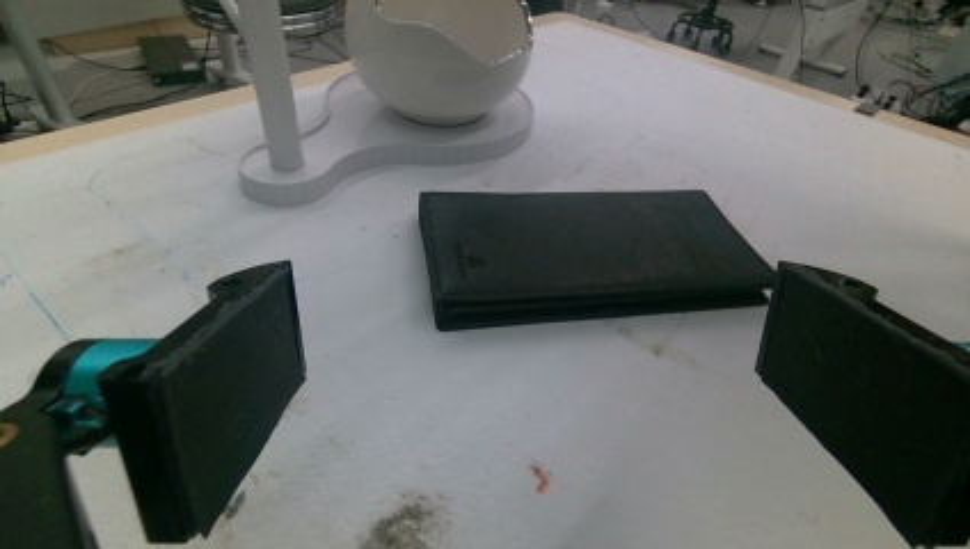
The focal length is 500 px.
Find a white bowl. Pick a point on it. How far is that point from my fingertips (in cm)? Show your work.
Where the fingertips would meet: pixel (527, 307), depth ~ 11.4 cm
White bowl: pixel (442, 58), depth ~ 31.2 cm
Forward = object depth - fingertip depth = 31.2 - 11.4 = 19.8 cm
Right of the fingertips ~ -3.7 cm
Down from the fingertips ~ -14.4 cm
Total distance = sqrt(forward**2 + right**2 + down**2) = sqrt(19.8**2 + (-3.7)**2 + (-14.4)**2) = 24.8 cm
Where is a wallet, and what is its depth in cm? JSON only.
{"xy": [584, 250], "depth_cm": 26.6}
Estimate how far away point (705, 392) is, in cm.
22.8
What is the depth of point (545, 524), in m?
0.175
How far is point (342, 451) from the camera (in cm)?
18.8
